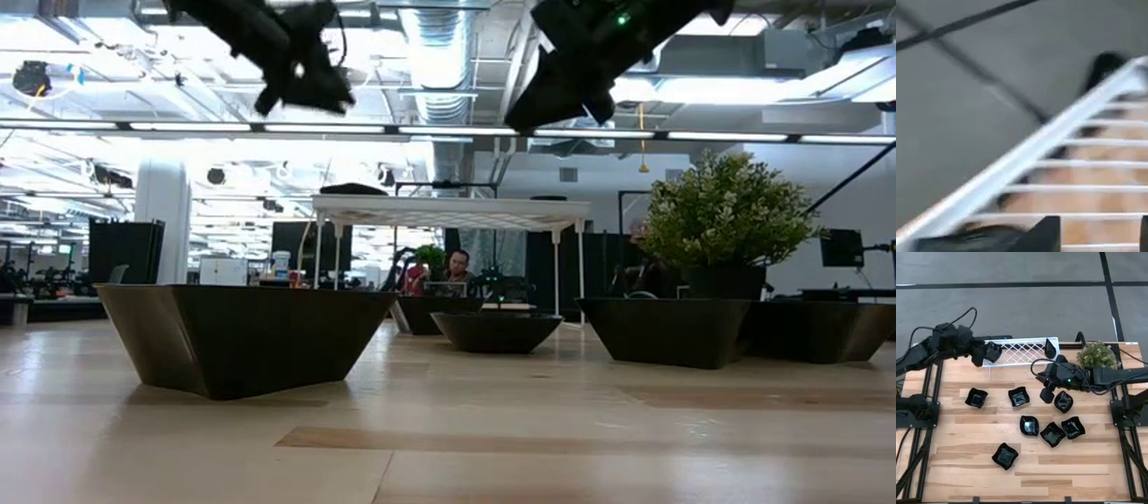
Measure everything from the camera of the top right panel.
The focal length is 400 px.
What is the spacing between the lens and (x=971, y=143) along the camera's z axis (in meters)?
1.716

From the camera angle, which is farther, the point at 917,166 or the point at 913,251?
the point at 917,166

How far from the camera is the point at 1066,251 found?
26.5 centimetres

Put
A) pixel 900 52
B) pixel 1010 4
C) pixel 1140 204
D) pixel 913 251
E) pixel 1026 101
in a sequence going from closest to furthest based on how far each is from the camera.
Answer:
1. pixel 913 251
2. pixel 1140 204
3. pixel 1026 101
4. pixel 900 52
5. pixel 1010 4

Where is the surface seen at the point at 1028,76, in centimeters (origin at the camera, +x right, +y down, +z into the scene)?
(3.9, -25.2, 212.6)

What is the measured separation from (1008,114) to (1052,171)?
1565 millimetres

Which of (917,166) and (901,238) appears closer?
(901,238)

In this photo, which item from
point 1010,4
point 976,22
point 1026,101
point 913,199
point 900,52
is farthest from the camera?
point 1010,4

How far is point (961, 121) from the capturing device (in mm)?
1809

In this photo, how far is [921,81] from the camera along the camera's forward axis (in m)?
1.981

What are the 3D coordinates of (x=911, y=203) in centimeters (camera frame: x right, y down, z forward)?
(-39.1, 27.9, 145.1)

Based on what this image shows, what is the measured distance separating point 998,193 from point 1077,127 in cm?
9.8

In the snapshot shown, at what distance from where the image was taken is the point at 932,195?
1488mm

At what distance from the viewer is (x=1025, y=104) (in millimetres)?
1950

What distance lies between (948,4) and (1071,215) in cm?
244.9

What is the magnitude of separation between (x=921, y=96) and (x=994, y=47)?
0.585 metres

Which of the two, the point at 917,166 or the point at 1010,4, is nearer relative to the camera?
the point at 917,166

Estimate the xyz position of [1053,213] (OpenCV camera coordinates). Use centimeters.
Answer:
(2.4, 6.4, 28.8)

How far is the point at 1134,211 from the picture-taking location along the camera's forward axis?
0.291m

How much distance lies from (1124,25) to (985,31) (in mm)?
961

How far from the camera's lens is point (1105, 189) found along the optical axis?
30.5 cm

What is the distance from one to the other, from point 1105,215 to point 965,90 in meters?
1.734

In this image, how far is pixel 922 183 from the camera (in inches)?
59.98
